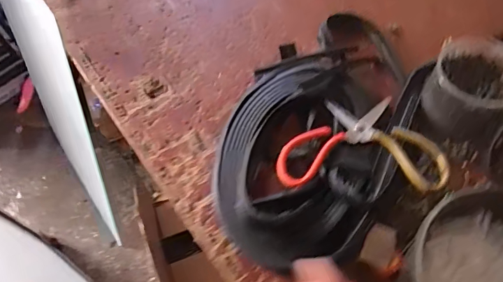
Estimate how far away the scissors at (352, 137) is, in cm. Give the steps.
Edge pixels: (276, 159), (450, 165)
Actual size across the line of sight ≈ 21.5 cm
Size in the image = sqrt((450 - 276)^2 + (165 - 159)^2) = 174 px
Focal length ≈ 420 px
Distance from the camera = focal length * actual size / size in the image = 420 * 21.5 / 174 = 51.9 cm
